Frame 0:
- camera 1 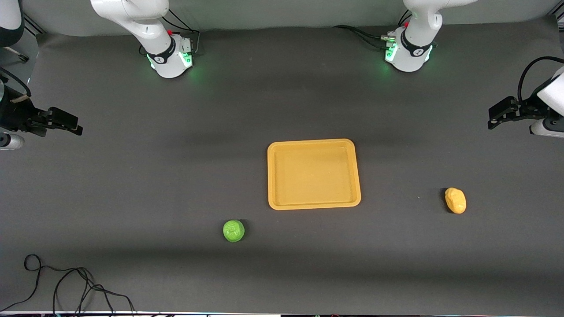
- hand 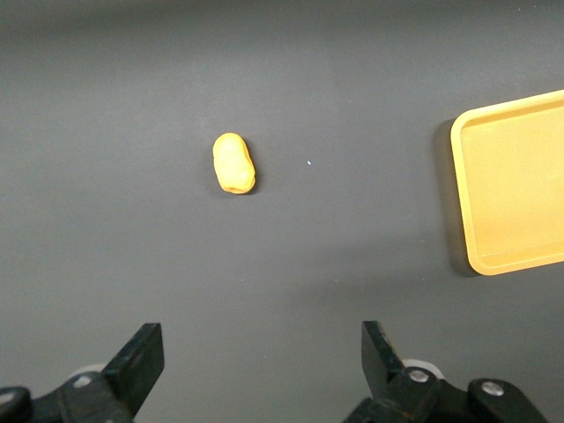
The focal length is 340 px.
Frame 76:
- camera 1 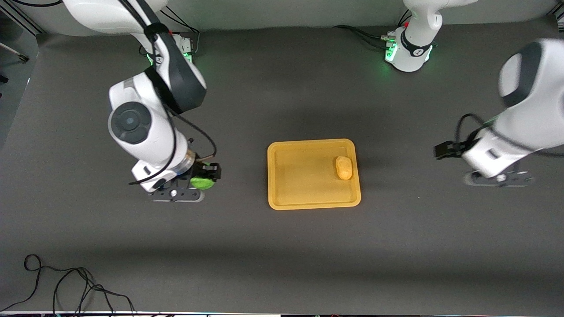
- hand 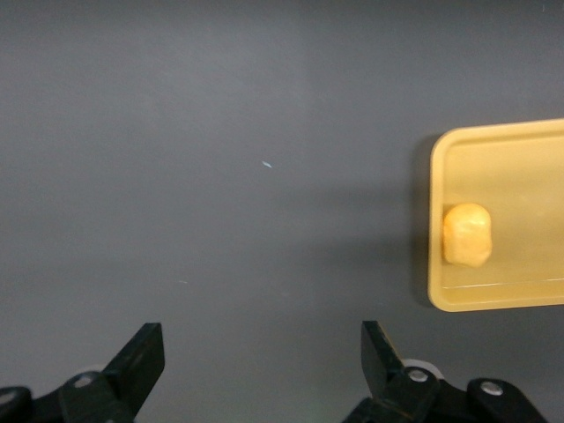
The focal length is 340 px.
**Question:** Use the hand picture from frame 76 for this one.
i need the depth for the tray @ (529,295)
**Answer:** That's 0.496 m.

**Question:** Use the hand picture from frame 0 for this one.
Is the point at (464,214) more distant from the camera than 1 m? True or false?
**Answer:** false

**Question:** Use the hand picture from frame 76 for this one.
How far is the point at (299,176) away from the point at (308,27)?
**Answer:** 0.190 m or so.

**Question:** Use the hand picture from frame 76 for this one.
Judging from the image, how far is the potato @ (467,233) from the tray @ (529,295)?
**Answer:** I'd say 0.162 m.

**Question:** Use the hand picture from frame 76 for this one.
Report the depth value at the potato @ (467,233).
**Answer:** It's 0.442 m away.

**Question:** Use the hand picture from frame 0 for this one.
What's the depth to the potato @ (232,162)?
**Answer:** It's roughly 0.505 m from the lens.

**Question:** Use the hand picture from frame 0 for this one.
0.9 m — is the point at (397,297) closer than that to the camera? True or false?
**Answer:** true

